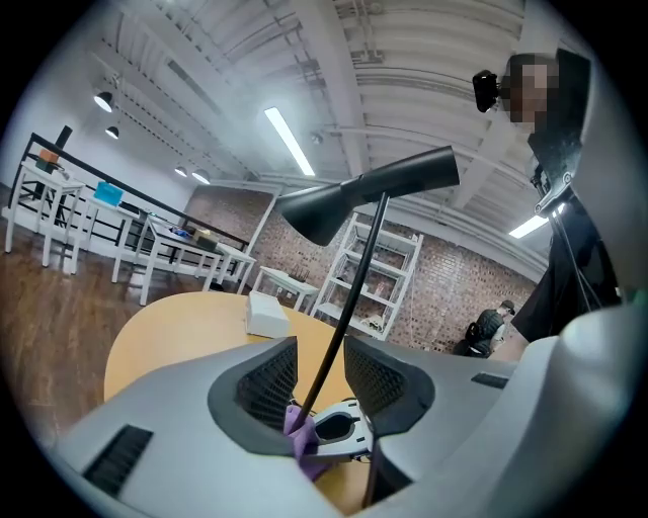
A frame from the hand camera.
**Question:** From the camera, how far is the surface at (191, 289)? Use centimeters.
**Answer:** Approximately 179 centimeters.

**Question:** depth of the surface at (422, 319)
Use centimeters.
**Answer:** That's 196 centimeters.

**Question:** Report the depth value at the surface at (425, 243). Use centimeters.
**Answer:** Looks like 222 centimeters.

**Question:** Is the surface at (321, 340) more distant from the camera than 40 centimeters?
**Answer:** Yes

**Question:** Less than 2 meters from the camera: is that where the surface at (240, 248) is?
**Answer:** No

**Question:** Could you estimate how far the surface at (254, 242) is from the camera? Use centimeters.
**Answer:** Close to 322 centimeters.

